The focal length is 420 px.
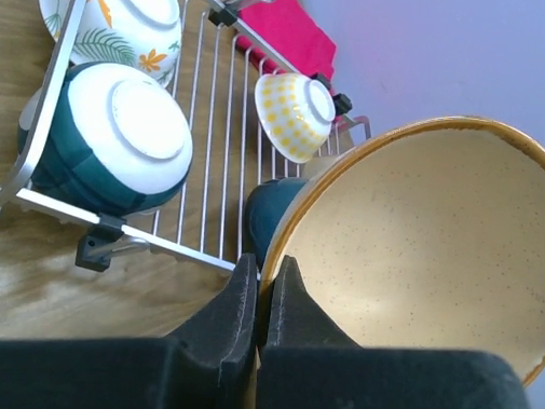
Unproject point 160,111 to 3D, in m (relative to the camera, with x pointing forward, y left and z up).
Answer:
(0.288, 0.075, 0.062)

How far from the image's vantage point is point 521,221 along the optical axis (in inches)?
5.77

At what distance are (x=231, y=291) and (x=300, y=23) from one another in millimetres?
702

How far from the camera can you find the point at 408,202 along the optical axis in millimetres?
145

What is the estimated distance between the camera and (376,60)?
0.792m

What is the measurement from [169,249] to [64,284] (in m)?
0.082

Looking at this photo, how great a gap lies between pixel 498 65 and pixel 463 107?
8.2cm

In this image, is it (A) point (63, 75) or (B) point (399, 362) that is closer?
(B) point (399, 362)

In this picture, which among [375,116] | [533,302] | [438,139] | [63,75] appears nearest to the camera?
[438,139]

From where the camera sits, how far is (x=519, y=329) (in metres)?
0.154

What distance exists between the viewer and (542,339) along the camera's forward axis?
0.496ft

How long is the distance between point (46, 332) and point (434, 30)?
0.728 m

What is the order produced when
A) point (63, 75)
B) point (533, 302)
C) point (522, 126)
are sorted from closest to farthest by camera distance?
point (533, 302)
point (63, 75)
point (522, 126)

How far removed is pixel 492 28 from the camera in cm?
67.2

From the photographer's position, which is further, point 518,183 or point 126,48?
point 126,48

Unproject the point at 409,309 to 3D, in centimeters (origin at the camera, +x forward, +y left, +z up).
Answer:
(15.7, -5.2, -4.0)

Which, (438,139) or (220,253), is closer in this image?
(438,139)

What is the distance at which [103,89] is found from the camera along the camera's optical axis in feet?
0.872

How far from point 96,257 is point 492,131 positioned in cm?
24.1

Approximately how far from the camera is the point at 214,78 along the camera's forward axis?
1.719ft

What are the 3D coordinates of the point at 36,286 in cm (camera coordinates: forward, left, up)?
(29.7, 16.4, -5.7)

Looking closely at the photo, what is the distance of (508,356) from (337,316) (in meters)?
0.069

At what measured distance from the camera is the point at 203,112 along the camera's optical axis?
1.612 ft
